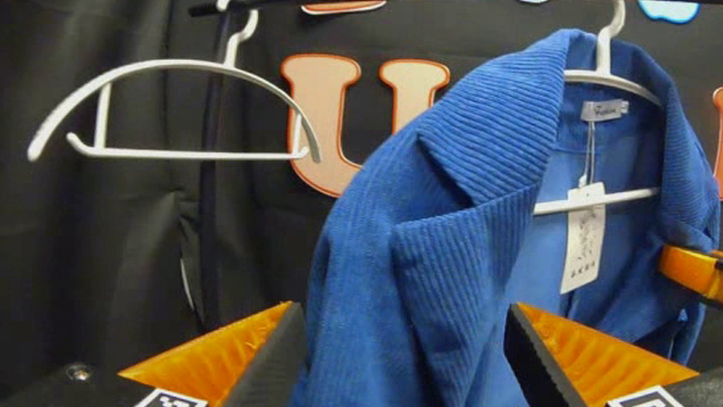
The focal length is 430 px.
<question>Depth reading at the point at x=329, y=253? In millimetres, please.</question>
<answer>205 mm</answer>
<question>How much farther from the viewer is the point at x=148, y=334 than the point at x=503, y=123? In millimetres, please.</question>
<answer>580 mm</answer>
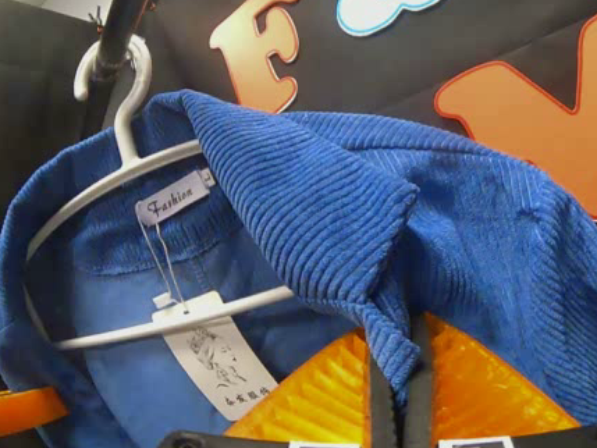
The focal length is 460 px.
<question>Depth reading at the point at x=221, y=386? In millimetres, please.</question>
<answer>243 mm</answer>
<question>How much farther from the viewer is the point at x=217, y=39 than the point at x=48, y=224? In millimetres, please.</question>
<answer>663 mm</answer>
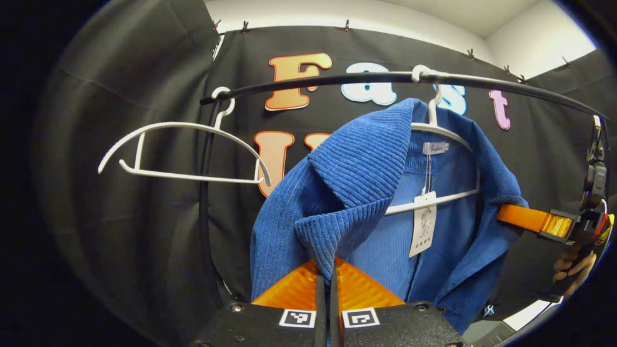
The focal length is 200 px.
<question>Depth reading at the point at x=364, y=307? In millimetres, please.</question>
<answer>73 mm</answer>
